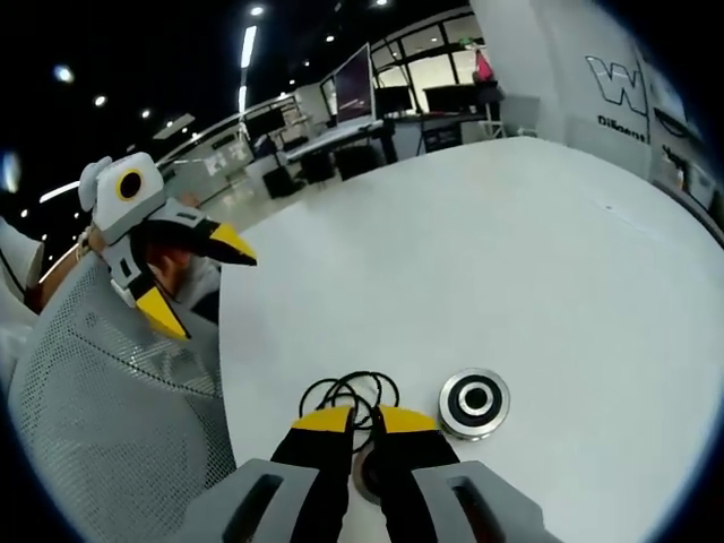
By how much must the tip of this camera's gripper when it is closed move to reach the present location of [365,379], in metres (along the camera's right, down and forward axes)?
(-0.003, 0.002, 0.032)

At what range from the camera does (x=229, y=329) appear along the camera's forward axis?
0.764 ft

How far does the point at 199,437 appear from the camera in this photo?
0.177m

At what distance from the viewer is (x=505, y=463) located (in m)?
0.090

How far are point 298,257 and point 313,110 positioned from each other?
173.79 inches

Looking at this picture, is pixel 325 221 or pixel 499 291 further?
pixel 325 221

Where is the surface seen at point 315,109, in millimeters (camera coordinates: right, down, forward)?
(-883, -3186, 3311)

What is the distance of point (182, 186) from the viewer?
313.3cm

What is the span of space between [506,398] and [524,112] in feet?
7.204

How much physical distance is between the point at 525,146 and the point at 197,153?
471.9 cm

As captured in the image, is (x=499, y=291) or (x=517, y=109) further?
(x=517, y=109)

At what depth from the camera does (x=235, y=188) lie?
3448mm

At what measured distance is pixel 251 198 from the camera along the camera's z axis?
3379mm

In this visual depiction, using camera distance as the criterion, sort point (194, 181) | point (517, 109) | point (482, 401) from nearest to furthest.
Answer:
point (482, 401) → point (517, 109) → point (194, 181)

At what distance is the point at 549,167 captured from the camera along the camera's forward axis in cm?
37.2

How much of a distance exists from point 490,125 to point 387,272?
214.8cm

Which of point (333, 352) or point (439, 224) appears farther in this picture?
point (439, 224)

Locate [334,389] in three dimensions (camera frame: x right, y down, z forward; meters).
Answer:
(-0.021, 0.071, 0.157)

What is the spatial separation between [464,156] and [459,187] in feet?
0.754

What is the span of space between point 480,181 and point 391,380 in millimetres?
377

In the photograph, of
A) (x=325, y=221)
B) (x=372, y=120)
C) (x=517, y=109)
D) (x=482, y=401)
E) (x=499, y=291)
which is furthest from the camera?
(x=517, y=109)

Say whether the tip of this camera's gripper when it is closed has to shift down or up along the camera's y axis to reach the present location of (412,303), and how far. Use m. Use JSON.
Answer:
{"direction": "up", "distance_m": 0.049}

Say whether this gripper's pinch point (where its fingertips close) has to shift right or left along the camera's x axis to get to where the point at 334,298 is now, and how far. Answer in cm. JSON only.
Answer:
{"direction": "left", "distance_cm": 3.3}

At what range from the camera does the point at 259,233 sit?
41.5 centimetres

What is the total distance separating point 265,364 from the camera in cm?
18.7

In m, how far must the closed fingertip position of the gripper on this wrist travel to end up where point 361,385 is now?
0.031

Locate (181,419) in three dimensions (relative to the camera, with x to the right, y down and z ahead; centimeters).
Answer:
(-20.2, 14.4, 17.5)
